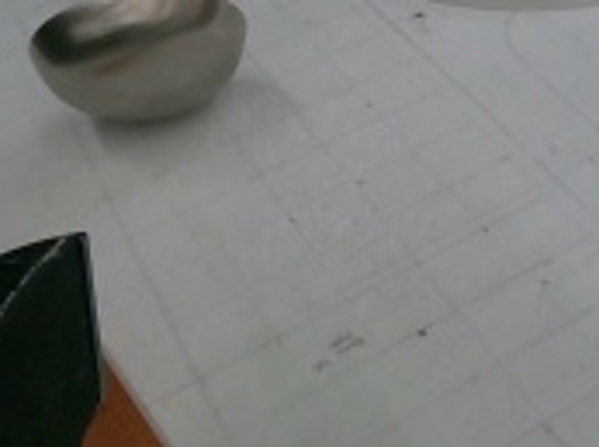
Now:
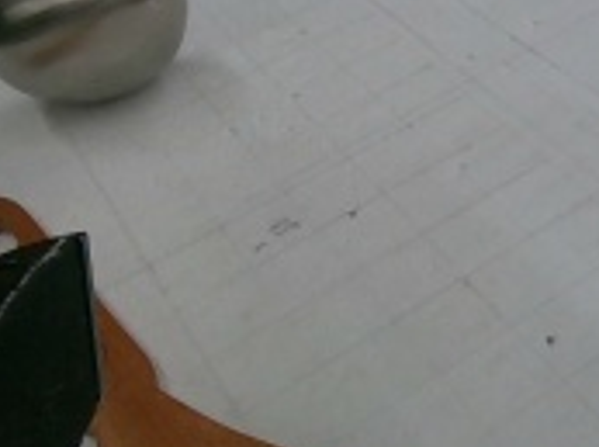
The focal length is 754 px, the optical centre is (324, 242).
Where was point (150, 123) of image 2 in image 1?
[203, 203]
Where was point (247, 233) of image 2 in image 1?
[307, 347]
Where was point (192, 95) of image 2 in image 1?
[248, 173]
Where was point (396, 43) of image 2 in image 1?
[470, 126]
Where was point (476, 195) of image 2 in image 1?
[558, 320]
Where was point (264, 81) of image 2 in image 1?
[327, 162]
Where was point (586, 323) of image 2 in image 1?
out of view
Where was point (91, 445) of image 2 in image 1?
out of view
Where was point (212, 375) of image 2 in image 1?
out of view
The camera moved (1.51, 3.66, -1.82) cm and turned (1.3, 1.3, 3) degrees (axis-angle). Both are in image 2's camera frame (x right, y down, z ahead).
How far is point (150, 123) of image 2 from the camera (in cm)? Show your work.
Match in image 1: (203, 203)
Lens distortion: small
With the camera's turn undone = (203, 203) rotated by (-1.3, -1.3, -3) degrees = (184, 227)
Shift in y = 227 − 123 = 104 px
Pixels from centre = 227 − 242 = -15 px
Depth = (focal length × move down − pixels from centre × move ahead) / shift = (754 × 3.66 − (-15) × (-1.82)) / 104 = (2759.64 − 27.3) / 104 = 2732.34 / 104 = 26.3 cm
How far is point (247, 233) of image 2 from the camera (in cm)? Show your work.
Match in image 1: (307, 347)
Lens distortion: small
With the camera's turn undone = (307, 347) rotated by (-1.3, -1.3, -3) degrees = (296, 366)
Shift in y = 366 − 233 = 133 px
Pixels from centre = 366 − 242 = 124 px
Depth = (focal length × move down − pixels from centre × move ahead) / shift = (754 × 3.66 − 124 × (-1.82)) / 133 = (2759.64 − (-225.68)) / 133 = 2985.32 / 133 = 22.4 cm
